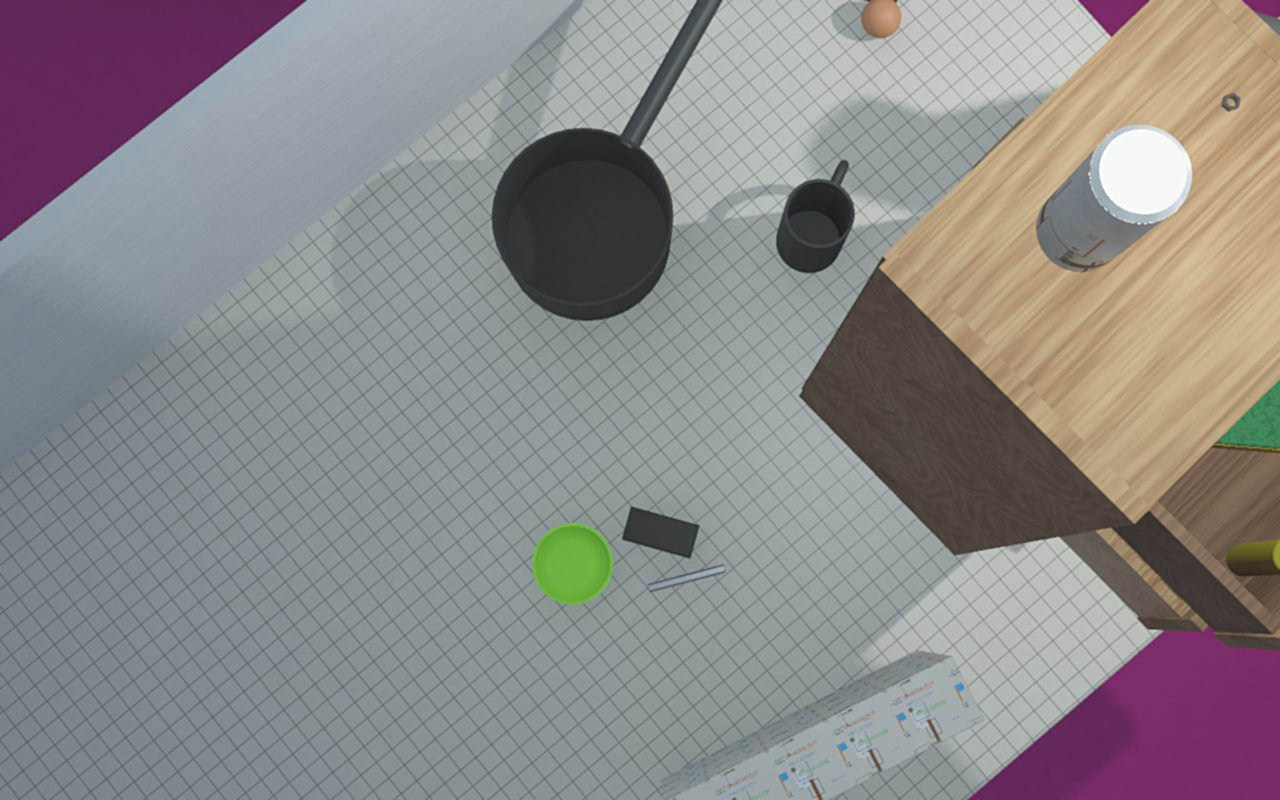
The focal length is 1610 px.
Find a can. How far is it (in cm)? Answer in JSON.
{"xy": [1114, 198], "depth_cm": 84.2}
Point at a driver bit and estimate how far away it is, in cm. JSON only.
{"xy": [686, 578], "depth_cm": 154.5}
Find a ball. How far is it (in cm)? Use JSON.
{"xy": [881, 18], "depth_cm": 158.0}
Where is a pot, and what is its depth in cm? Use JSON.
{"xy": [594, 205], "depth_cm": 159.6}
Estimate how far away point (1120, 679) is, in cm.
246.4
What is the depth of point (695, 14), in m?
1.501
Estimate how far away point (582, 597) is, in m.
1.540
